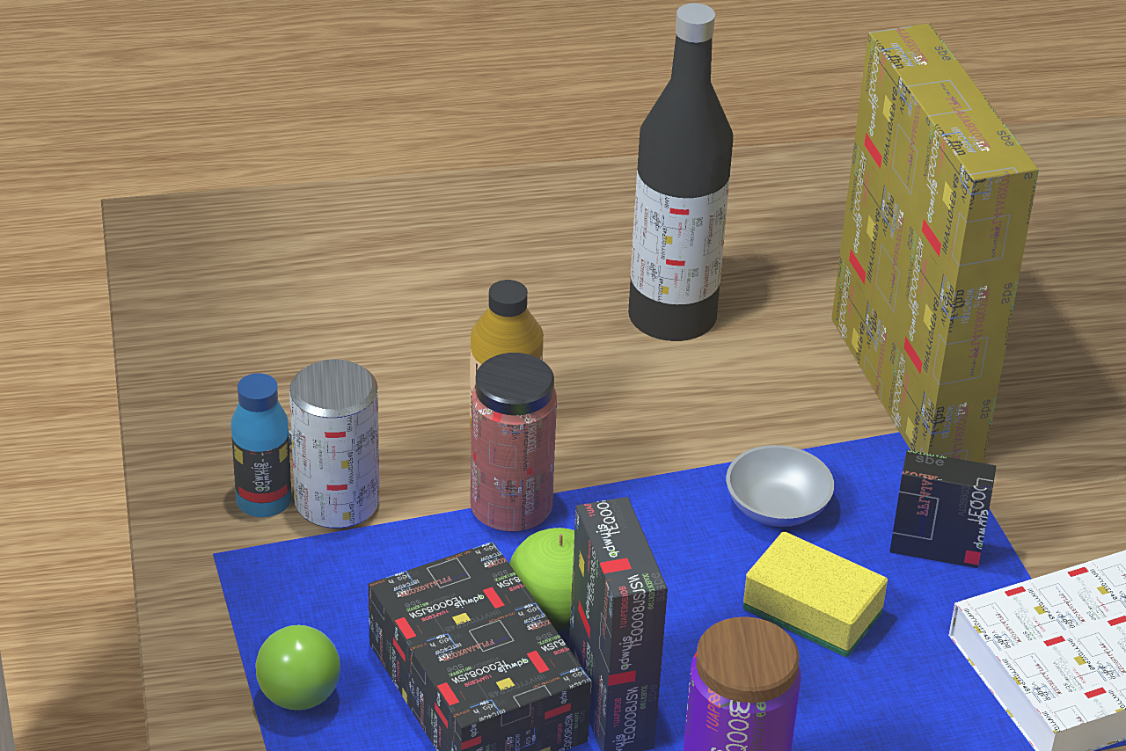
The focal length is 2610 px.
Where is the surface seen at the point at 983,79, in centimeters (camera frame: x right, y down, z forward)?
(61.7, -43.5, 384.1)

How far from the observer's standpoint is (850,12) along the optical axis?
13.017ft

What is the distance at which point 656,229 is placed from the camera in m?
2.136

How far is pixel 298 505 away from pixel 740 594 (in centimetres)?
34.7

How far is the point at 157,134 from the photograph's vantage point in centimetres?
366.8

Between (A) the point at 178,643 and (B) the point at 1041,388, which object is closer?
(A) the point at 178,643

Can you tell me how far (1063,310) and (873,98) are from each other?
0.317 metres

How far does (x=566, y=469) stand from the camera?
2080 mm

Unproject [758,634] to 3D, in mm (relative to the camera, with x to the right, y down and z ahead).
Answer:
(130, 172, 1741)

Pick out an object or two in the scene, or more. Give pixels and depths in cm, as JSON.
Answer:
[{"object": "box", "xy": [617, 623], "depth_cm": 176.1}, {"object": "bottle", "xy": [260, 448], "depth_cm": 197.9}]

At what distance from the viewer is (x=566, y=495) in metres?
2.055

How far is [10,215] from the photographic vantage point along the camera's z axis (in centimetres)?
351.4

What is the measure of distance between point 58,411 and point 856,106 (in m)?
1.262

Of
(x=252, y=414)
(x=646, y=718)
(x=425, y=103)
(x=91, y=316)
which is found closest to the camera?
(x=646, y=718)

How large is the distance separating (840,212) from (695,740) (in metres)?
0.730

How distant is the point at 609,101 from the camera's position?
376.6 cm

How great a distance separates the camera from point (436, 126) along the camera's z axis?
3.705m

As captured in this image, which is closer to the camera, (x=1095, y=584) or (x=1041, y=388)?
(x=1095, y=584)
